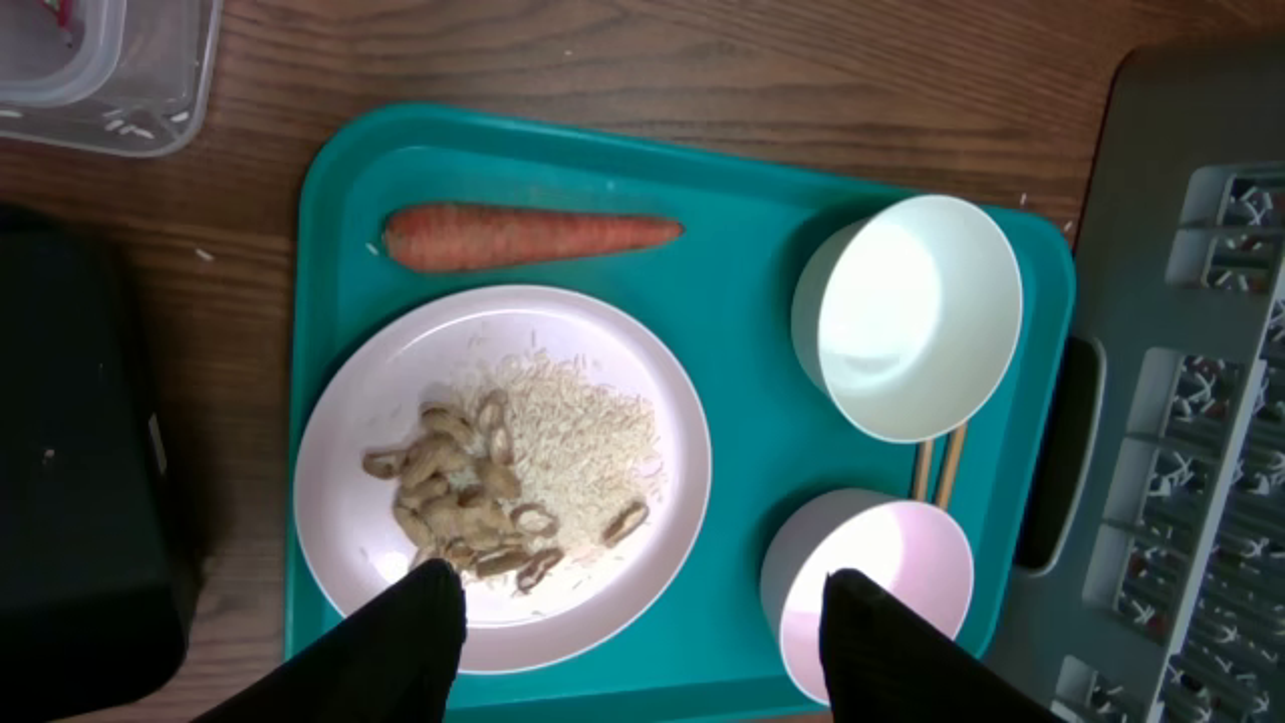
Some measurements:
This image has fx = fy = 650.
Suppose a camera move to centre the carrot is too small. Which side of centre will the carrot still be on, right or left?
left
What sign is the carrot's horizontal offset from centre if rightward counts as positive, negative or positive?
negative
